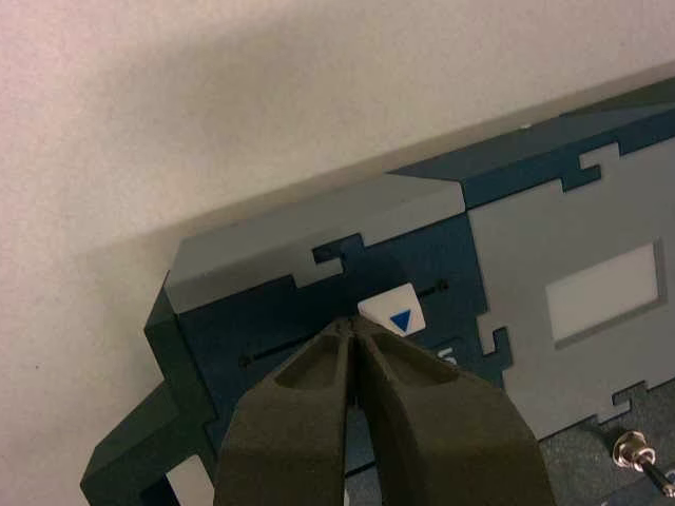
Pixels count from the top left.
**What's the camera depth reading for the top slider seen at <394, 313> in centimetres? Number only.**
14.6

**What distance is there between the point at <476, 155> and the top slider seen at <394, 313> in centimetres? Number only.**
8.6

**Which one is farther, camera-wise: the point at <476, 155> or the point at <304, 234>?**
point at <476, 155>

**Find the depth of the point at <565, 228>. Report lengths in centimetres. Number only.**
16.6

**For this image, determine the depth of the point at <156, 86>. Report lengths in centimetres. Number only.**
20.1

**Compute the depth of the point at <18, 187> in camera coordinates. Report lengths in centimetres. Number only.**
19.4

